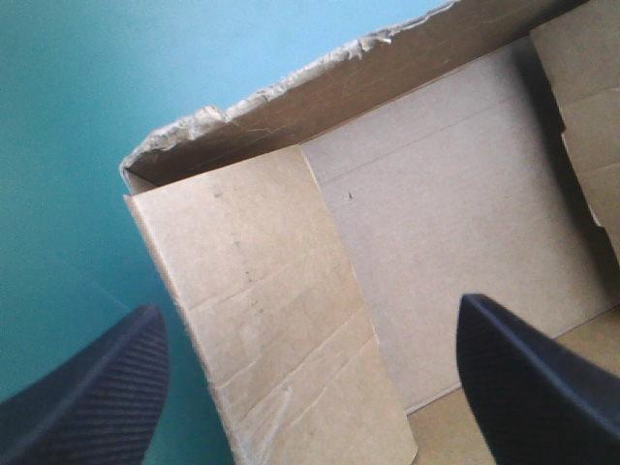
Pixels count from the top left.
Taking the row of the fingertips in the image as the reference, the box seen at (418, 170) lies above it.
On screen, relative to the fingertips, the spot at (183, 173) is higher.
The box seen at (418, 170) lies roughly 21.8 centimetres from the fingertips.
